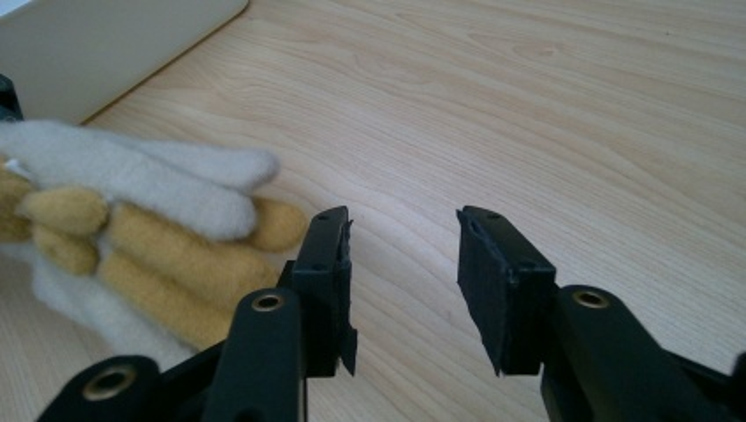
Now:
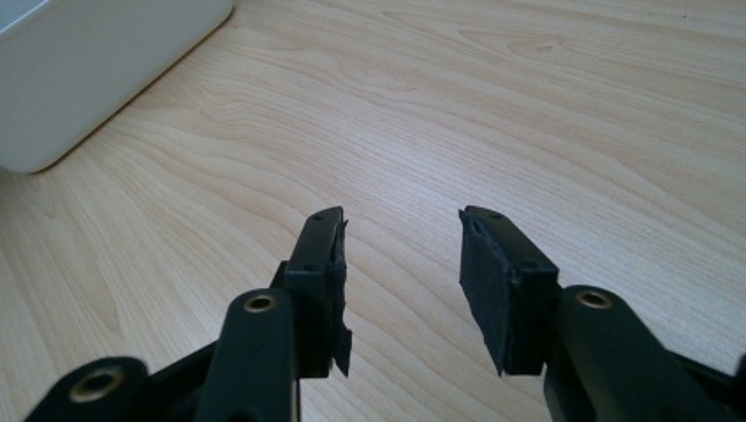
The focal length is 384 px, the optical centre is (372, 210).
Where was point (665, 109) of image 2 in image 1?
[652, 109]
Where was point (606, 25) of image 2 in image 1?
[600, 36]
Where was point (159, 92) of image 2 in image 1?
[174, 74]
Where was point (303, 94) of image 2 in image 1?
[320, 81]
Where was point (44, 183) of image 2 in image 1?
hidden
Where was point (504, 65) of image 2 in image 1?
[509, 65]
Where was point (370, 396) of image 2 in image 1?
[390, 345]
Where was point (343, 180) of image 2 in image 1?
[361, 158]
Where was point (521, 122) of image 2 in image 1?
[526, 114]
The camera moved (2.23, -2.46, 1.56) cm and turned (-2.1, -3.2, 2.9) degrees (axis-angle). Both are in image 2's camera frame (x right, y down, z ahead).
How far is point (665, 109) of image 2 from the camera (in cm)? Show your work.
In image 1: (652, 109)
Lens distortion: small
Without the rotation = (652, 109) rotated by (2.1, 3.2, -2.9) degrees = (684, 74)
Disparity in y = 74 - 109 = -35 px
Pixels from centre = 74 - 210 = -136 px
Depth = (focal length · move down - pixels from centre · move ahead) / disparity = (384 · (-2.46) - (-136) · 1.56) / (-35) = (-944.64 - (-212.16)) / (-35) = -732.48 / (-35) = 20.9 cm
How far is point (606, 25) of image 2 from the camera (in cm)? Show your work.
In image 1: (600, 36)
Lens distortion: small
Without the rotation = (600, 36) rotated by (2.1, 3.2, -2.9) degrees = (625, 0)
Disparity in y = 0 - 25 = -25 px
Pixels from centre = 0 - 210 = -210 px
Depth = (focal length · move down - pixels from centre · move ahead) / disparity = (384 · (-2.46) - (-210) · 1.56) / (-25) = (-944.64 - (-327.6)) / (-25) = -617.04 / (-25) = 24.7 cm
